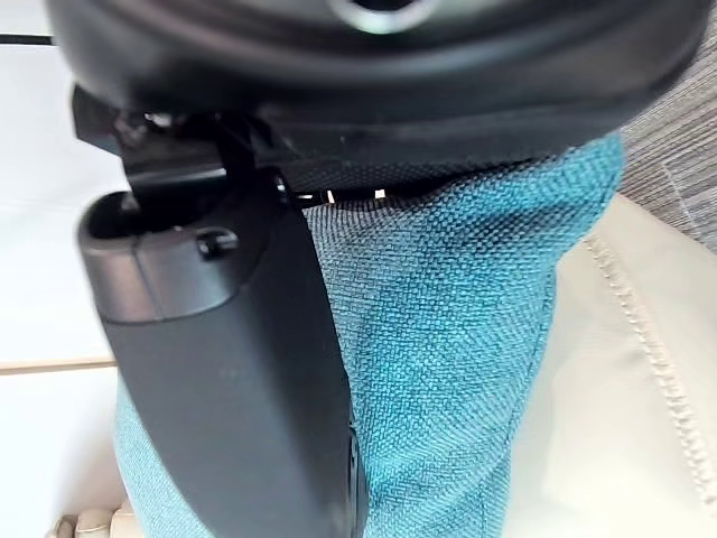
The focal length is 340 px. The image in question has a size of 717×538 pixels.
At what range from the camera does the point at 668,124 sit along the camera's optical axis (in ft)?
1.560

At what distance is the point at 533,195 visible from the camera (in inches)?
3.01

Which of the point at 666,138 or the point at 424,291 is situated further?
the point at 666,138

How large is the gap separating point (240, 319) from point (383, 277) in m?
0.048

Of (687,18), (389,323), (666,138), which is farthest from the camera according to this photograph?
(666,138)

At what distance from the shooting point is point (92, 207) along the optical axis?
5.3cm

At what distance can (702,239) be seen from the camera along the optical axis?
445 mm

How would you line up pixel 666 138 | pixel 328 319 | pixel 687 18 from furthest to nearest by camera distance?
pixel 666 138, pixel 328 319, pixel 687 18

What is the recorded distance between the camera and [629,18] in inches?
1.57

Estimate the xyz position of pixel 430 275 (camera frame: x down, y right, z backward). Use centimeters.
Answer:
(0.0, 1.7, -8.6)

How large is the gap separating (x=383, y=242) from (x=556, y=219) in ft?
0.137

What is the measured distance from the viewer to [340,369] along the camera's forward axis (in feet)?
0.233

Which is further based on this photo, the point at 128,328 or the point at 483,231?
the point at 483,231

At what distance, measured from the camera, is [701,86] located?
447 mm

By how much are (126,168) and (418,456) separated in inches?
3.94

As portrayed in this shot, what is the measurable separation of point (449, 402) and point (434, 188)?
0.194ft

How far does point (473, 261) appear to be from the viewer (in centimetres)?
8.4

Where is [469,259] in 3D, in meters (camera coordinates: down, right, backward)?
(-0.004, 0.026, -0.083)

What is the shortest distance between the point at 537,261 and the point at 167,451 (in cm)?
8.7

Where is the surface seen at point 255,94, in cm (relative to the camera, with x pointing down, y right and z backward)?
(-2.6, -1.6, -4.9)

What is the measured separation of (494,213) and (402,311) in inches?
1.31

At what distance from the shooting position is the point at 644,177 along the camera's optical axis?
495mm

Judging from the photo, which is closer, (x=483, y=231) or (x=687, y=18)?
(x=687, y=18)
